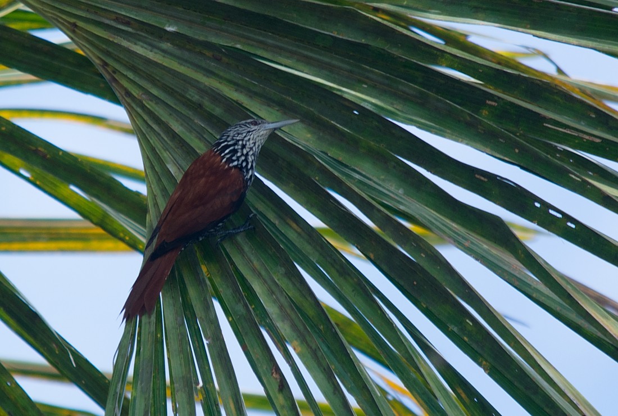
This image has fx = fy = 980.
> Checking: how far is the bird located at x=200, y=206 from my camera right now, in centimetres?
76.5 centimetres.
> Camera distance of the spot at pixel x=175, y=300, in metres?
0.691 metres.
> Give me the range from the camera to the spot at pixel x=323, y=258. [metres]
0.660 metres.
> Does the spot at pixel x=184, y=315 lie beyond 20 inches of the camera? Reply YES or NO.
YES.
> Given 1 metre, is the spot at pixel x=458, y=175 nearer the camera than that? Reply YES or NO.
YES.
